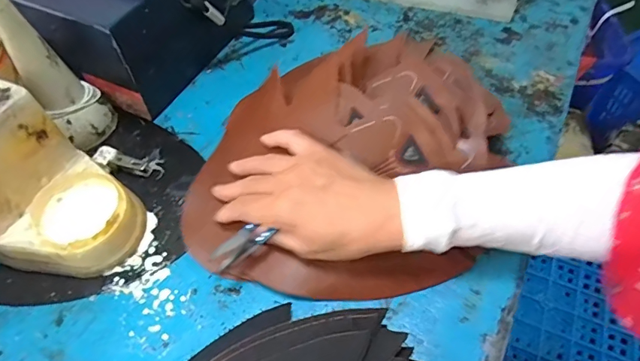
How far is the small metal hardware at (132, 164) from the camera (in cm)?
43.0
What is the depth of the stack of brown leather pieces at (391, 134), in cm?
39.0
